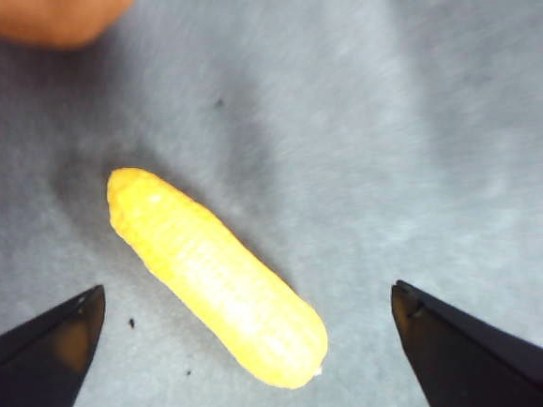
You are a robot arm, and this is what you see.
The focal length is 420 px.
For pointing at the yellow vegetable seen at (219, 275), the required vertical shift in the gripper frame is down.
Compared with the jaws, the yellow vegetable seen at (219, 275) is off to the left.
